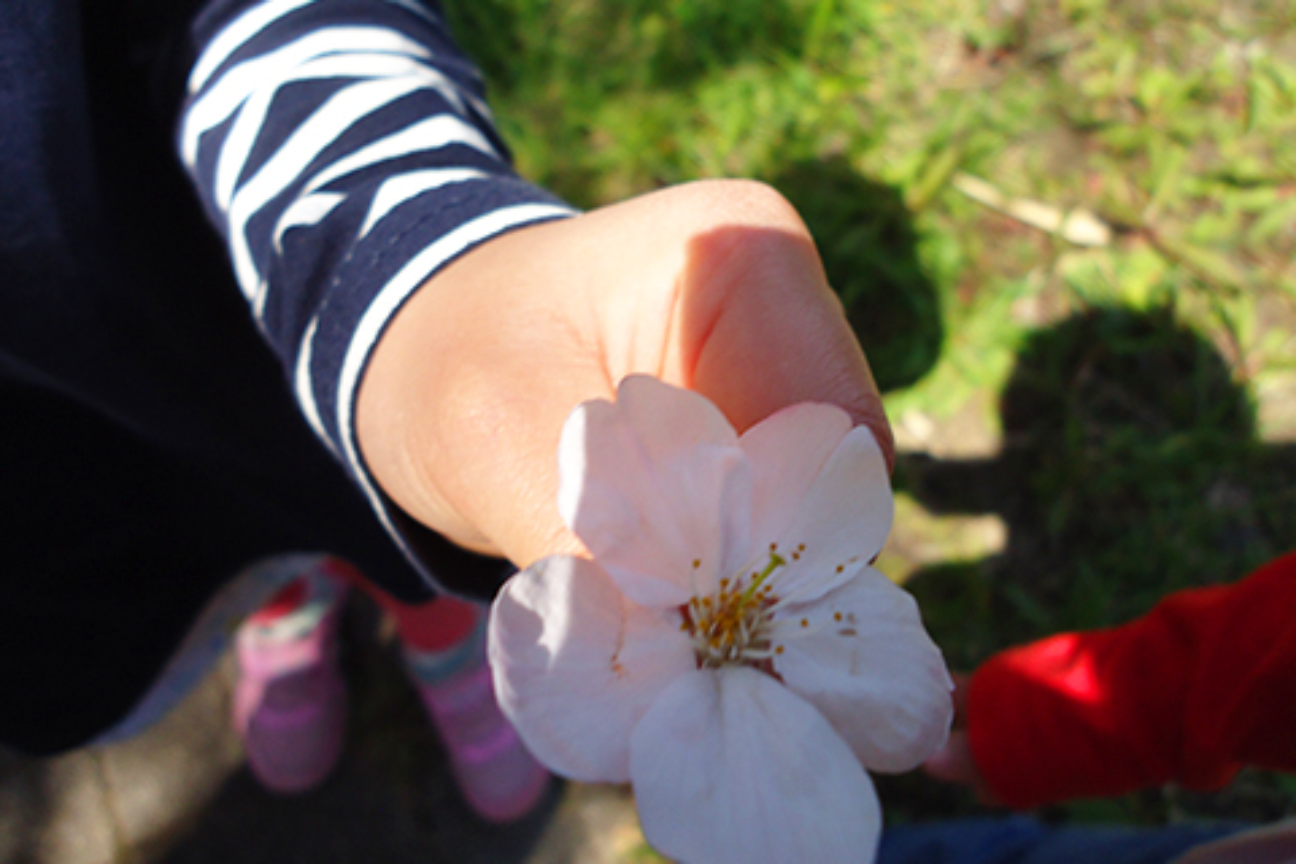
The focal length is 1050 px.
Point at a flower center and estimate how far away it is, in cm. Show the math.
Location: (733, 619)
Opposite edges: (700, 668), (781, 557)
Span in the image = √((781 − 700)² + (668 − 557)²) = 137 px
True span ≈ 1.3 cm
Depth = focal length × true span / span in the image = 1050 × 1.3 / 137 = 10.0 cm
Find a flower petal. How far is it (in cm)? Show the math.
Location: (657, 490)
Opposite edges: (619, 390), (697, 589)
Span in the image = √((697 − 619)² + (589 − 390)²) = 214 px
True span ≈ 1.9 cm
Depth = focal length × true span / span in the image = 1050 × 1.9 / 214 = 9.3 cm
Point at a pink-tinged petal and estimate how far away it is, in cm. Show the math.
Location: (579, 665)
Opposite edges: (552, 557), (611, 781)
Span in the image = √((611 − 552)² + (781 − 557)²) = 232 px
True span ≈ 1.9 cm
Depth = focal length × true span / span in the image = 1050 × 1.9 / 232 = 8.6 cm
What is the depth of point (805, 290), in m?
0.10
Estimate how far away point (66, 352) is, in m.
0.13
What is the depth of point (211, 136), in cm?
12.5
